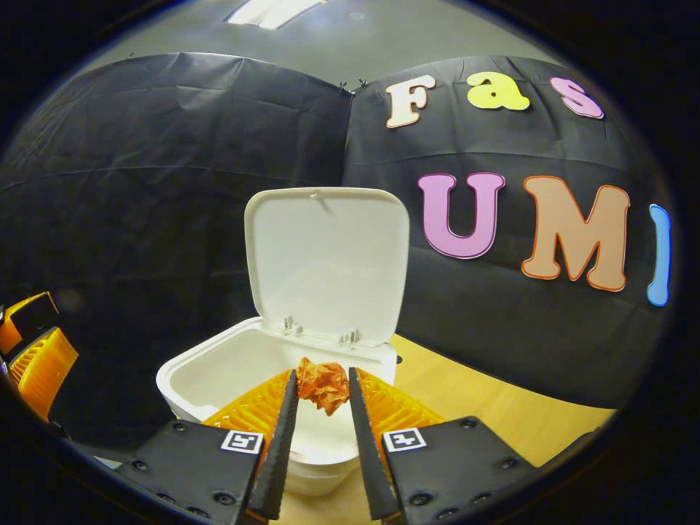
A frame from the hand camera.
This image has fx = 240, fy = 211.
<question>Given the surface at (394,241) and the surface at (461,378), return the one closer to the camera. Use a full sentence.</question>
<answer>Of the surface at (461,378) and the surface at (394,241), the one nearer the lens is the surface at (394,241).</answer>
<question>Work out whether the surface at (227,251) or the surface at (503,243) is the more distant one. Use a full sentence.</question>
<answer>From the camera's viewpoint, the farther of the surface at (227,251) and the surface at (503,243) is the surface at (227,251).</answer>
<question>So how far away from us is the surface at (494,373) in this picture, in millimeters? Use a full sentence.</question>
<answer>The z-distance from the camera to the surface at (494,373) is 531 millimeters.</answer>
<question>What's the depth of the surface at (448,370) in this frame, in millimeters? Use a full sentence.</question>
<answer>The camera is separated from the surface at (448,370) by 560 millimeters.</answer>
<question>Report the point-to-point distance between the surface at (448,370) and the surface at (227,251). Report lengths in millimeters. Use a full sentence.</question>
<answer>From the surface at (448,370) to the surface at (227,251) it is 1026 millimeters.</answer>
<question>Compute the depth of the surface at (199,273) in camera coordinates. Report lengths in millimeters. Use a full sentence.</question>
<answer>By my estimate, the surface at (199,273) is 932 millimeters from the camera.</answer>
